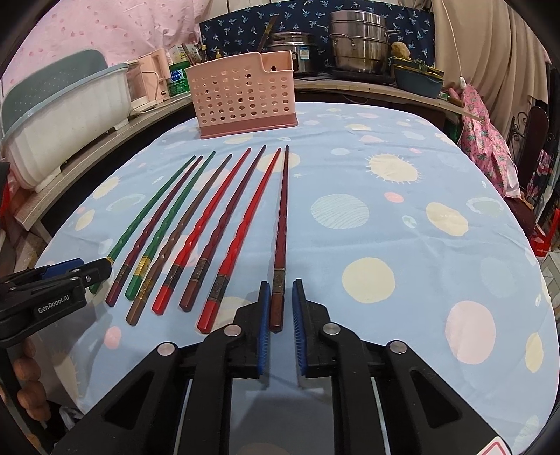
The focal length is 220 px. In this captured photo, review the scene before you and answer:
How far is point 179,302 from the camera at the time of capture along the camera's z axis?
4.94 inches

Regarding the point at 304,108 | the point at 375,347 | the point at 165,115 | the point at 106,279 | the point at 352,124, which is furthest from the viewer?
the point at 165,115

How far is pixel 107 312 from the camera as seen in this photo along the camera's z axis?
124 millimetres

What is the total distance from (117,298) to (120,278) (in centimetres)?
2.0

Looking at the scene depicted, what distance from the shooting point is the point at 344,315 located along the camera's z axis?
0.375 feet

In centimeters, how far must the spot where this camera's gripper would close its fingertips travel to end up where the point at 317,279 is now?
2.4

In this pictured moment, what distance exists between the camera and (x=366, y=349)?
2.68 inches

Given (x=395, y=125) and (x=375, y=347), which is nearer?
(x=375, y=347)

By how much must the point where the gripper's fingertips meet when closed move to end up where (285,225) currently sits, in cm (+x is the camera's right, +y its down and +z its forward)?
(0.2, -4.4, 4.1)

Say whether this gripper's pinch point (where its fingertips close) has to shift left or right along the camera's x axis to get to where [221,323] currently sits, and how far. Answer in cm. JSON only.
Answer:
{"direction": "left", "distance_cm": 3.7}

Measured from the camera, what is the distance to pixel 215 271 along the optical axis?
14.6 centimetres

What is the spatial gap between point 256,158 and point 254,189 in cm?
6.9

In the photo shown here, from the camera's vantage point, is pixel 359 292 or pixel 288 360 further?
pixel 359 292

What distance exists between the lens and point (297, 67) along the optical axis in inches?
31.61

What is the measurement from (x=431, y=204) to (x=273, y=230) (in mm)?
153

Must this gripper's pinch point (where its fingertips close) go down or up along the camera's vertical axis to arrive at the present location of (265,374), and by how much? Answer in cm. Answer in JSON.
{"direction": "down", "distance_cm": 3.5}

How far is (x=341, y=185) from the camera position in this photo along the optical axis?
8.01 inches

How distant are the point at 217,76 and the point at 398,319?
0.397 meters

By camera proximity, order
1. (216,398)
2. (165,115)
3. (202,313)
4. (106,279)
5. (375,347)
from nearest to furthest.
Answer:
(216,398) < (375,347) < (202,313) < (106,279) < (165,115)

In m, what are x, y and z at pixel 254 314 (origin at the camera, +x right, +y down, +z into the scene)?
(-0.012, 0.034, 0.090)

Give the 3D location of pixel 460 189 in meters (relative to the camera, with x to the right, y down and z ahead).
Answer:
(0.209, -0.054, 0.186)

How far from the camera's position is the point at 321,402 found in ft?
0.267

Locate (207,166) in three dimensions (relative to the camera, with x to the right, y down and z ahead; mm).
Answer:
(-98, -91, 266)

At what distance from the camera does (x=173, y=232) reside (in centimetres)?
17.6

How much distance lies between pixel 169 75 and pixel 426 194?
3.045 ft

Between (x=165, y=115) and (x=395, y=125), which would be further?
(x=165, y=115)

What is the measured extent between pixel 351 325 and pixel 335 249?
57 mm
